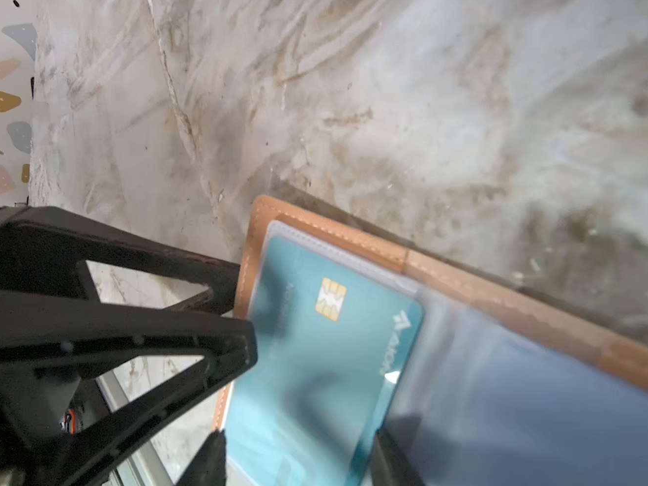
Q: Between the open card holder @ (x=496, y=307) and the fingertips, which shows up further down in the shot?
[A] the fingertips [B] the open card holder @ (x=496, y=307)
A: [A]
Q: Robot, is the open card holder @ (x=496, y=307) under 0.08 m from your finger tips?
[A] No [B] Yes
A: [B]
